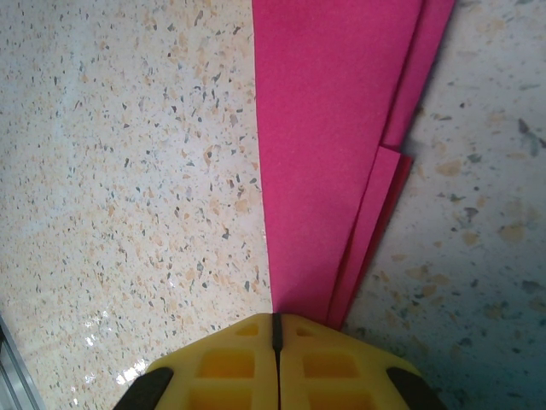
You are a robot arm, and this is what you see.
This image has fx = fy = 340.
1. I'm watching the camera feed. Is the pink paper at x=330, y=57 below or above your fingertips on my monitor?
above
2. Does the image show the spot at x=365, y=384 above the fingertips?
no
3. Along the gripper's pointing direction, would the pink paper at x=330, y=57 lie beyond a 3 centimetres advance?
no
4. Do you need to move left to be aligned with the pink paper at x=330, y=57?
no
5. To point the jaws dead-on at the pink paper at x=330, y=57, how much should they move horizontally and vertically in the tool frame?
right: 1.1 centimetres, up: 6.9 centimetres
